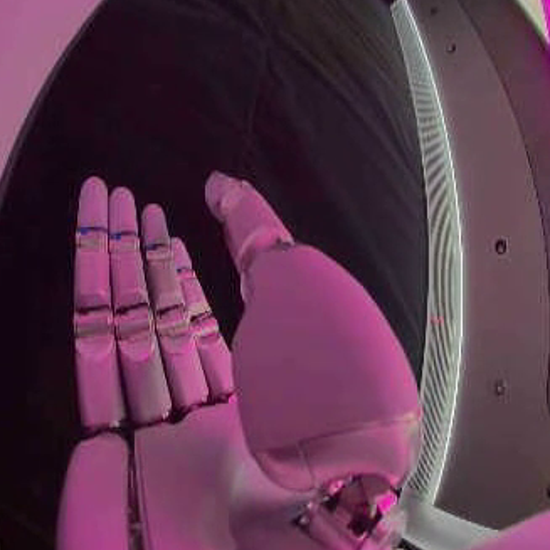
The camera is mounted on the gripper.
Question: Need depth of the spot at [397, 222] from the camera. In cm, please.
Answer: 115.8 centimeters

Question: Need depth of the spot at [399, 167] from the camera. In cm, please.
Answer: 124.9 centimeters

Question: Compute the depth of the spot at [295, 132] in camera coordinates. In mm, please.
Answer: 737 millimeters

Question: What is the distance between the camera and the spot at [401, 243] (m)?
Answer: 1.168 meters

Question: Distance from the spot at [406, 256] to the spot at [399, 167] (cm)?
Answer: 44.4 centimeters

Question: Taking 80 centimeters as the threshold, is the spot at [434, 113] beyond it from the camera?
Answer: yep

